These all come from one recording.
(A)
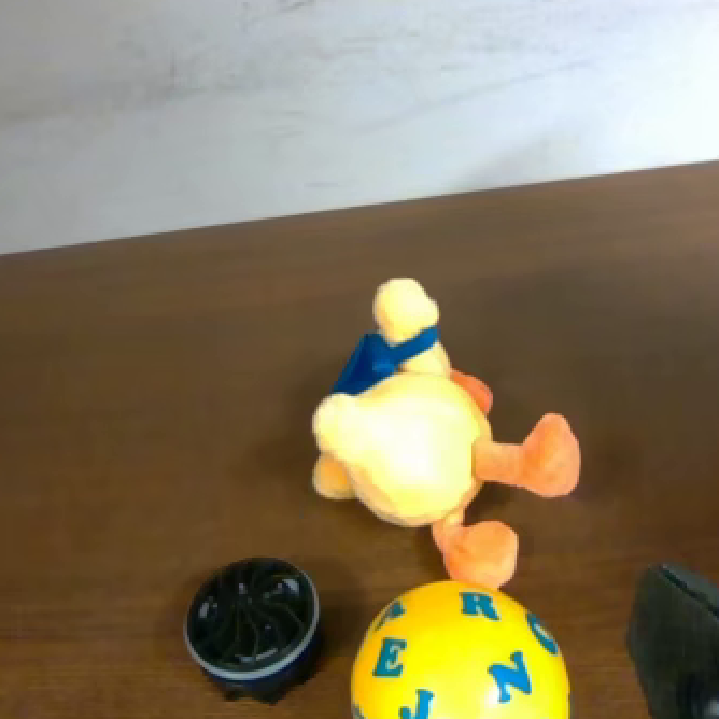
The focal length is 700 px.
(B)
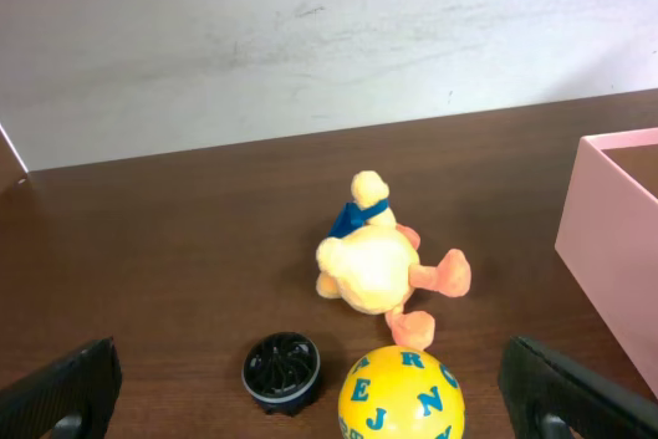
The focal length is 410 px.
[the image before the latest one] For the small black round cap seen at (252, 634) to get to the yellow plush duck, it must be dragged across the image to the right.
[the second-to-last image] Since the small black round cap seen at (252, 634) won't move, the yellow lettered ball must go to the left in the image to meet it.
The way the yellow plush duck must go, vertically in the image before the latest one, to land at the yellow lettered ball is down.
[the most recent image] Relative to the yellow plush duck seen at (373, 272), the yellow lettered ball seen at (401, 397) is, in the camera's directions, 0.2 cm to the right, 5.3 cm down and 7.9 cm back.
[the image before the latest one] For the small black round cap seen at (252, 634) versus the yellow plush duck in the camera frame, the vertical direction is down.
